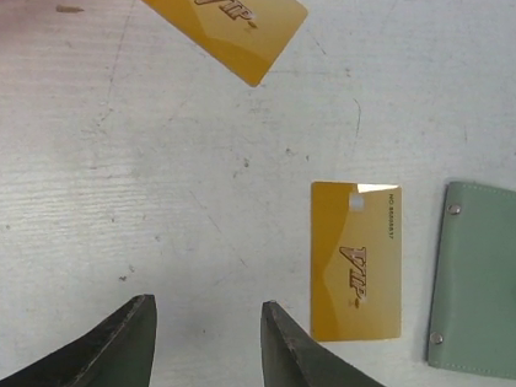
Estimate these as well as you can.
To place the card holder at pixel (x=504, y=280) at the gold credit card at pixel (x=356, y=218), the robot would have to move it horizontally to the left in the image.
Sliding the gold credit card at pixel (x=356, y=218) over to the card holder at pixel (x=504, y=280) would move it in the image in this vertical direction: down.
